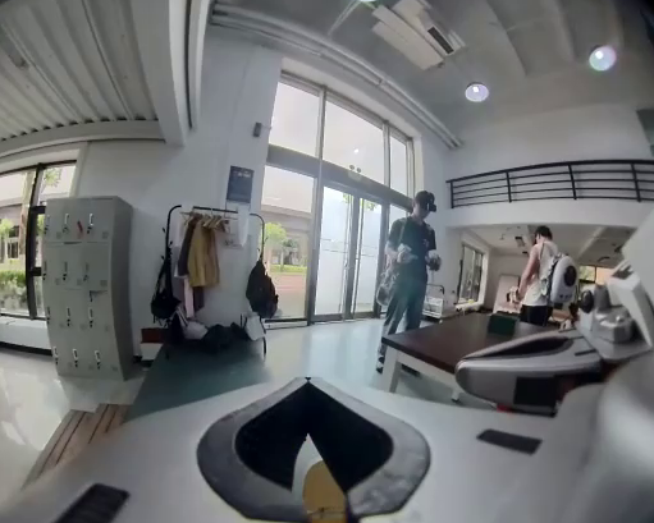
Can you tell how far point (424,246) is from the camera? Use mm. Looks like 1862 mm.
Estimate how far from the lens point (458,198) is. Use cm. 445.0 cm.
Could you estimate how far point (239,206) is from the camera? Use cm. The camera is 213.0 cm from point (239,206).
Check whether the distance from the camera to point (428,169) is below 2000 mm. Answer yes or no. No.
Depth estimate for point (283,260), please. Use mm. It's roughly 2772 mm from the lens.
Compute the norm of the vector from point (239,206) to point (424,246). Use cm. Around 207.2 cm, point to point.
